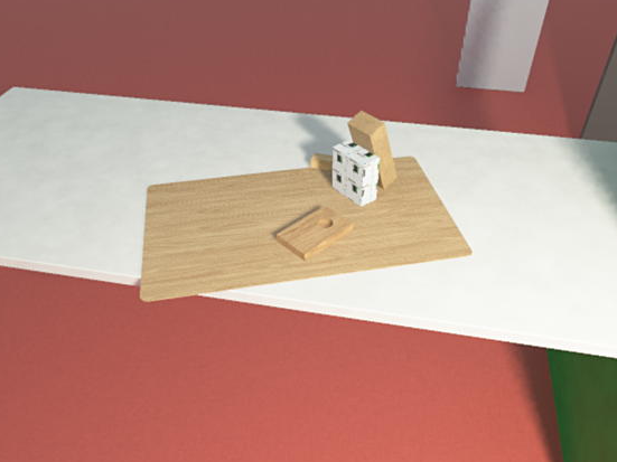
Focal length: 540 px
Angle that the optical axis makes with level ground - 40 degrees
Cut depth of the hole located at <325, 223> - 12 millimeters
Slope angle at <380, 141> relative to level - 90 degrees
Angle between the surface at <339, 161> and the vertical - 0 degrees
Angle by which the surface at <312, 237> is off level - 0 degrees
